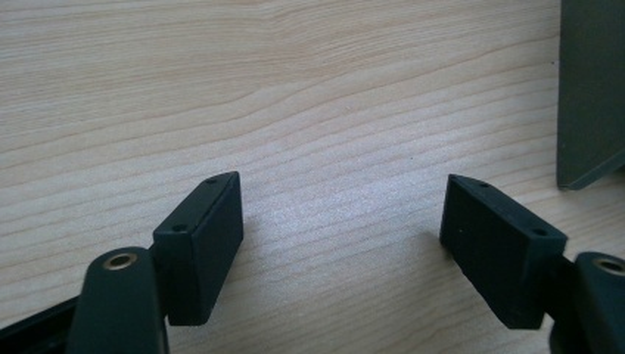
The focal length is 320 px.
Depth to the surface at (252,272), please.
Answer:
4.0 inches
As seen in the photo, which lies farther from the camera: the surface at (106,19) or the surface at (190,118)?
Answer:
the surface at (106,19)
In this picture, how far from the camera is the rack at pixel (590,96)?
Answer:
4.6 inches
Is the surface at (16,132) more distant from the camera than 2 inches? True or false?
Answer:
true
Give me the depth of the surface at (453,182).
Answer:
3.5 inches
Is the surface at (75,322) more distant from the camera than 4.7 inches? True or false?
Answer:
false
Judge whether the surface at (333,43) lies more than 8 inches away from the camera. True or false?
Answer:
false
